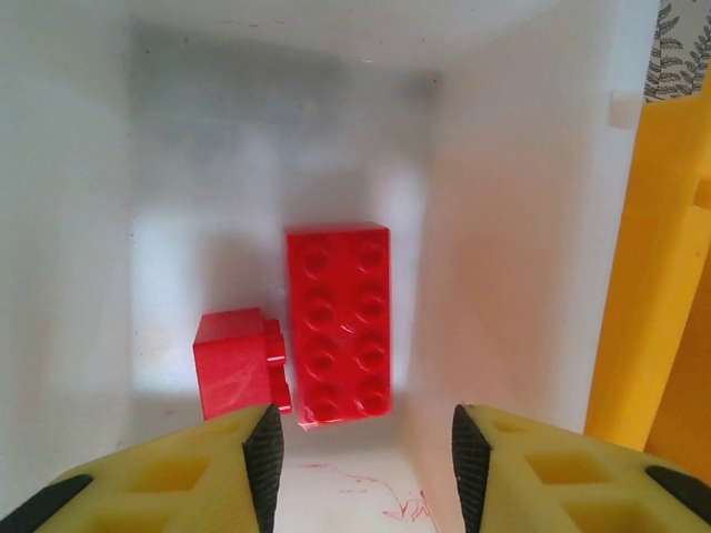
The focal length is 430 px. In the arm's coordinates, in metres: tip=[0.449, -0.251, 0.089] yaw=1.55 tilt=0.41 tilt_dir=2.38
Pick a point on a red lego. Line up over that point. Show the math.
Red lego: pixel (339, 265)
Where the gripper would land: (327, 359)
Gap right in the image ≈ 0.005 m
Gap up in the image ≈ 0.029 m
Image right, in the arm's axes = (cos(yaw), sin(yaw)) = (cos(1.55), sin(1.55)) = (0.021, 1.000)
Image up, in the arm's axes = (-sin(yaw), cos(yaw)) = (-1.000, 0.021)
Move = gap right · image right + gap up · image up = 0.005 · (0.021, 1.000) + 0.029 · (-1.000, 0.021) = (-0.029, 0.006) m
Goal = tip + move = (0.449, -0.251) + (-0.029, 0.006) = (0.420, -0.245) m
Length of the move = √((-0.029)² + 0.006²) = 0.030 m
Lined up already (within 0.02 m)? 0.030 ≥ 0.02, so no
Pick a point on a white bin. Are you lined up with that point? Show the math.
White bin: pixel (173, 130)
Where the gripper would land: (327, 359)
Gap right in the image ≈ -0.041 m
Gap up in the image ≈ 0.071 m
Image right, in the arm's axes = (cos(yaw), sin(yaw)) = (cos(1.55), sin(1.55)) = (0.021, 1.000)
Image up, in the arm's axes = (-sin(yaw), cos(yaw)) = (-1.000, 0.021)
Move = gap right · image right + gap up · image up = -0.041 · (0.021, 1.000) + 0.071 · (-1.000, 0.021) = (-0.072, -0.040) m
Goal = tip + move = (0.449, -0.251) + (-0.072, -0.040) = (0.377, -0.291) m
Length of the move = √((-0.072)² + (-0.040)²) = 0.082 m
Lined up (within 0.02 m)? 0.082 ≥ 0.02, so no
